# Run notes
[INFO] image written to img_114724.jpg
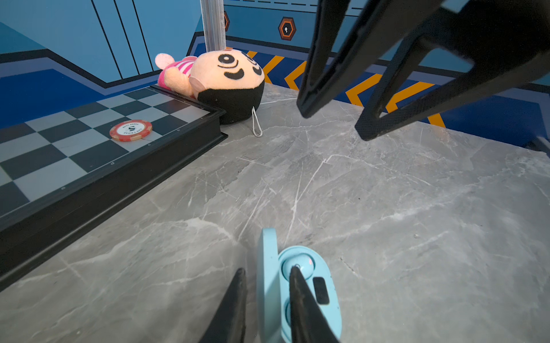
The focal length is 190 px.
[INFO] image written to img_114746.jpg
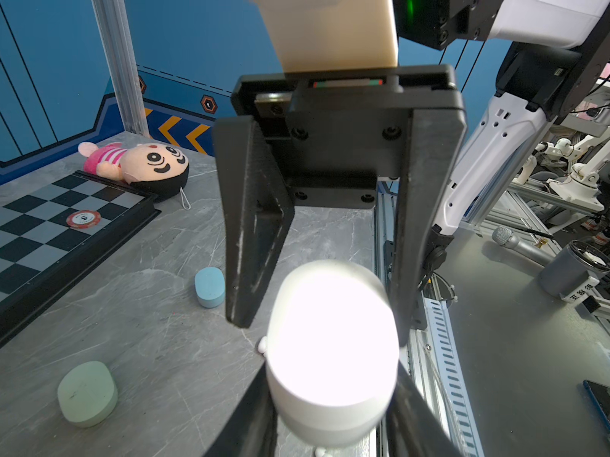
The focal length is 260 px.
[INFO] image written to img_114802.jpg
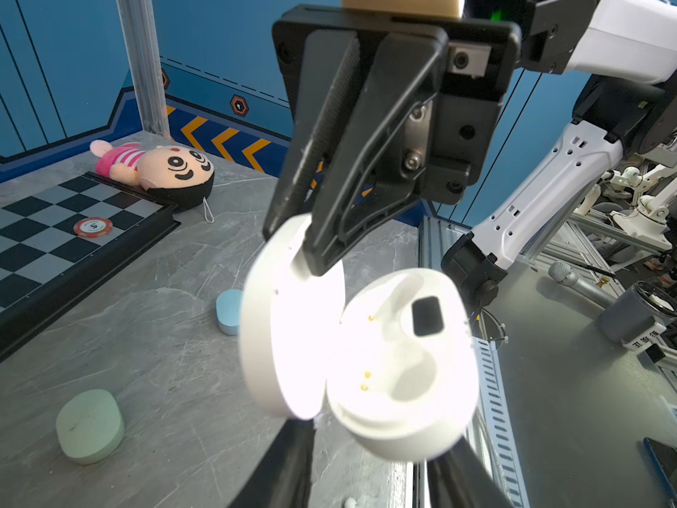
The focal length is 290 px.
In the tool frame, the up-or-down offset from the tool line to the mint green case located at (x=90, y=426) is 6.4 inches down.
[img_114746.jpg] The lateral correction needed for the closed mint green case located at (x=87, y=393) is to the left.
